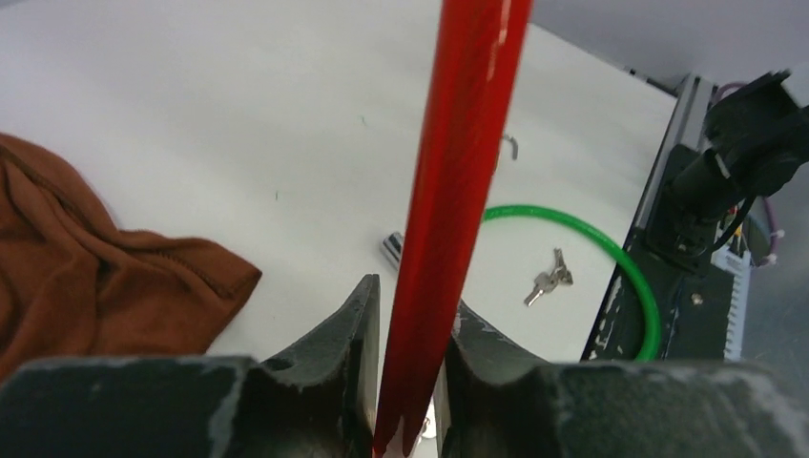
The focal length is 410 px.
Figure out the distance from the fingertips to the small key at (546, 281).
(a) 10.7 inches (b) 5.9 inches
a
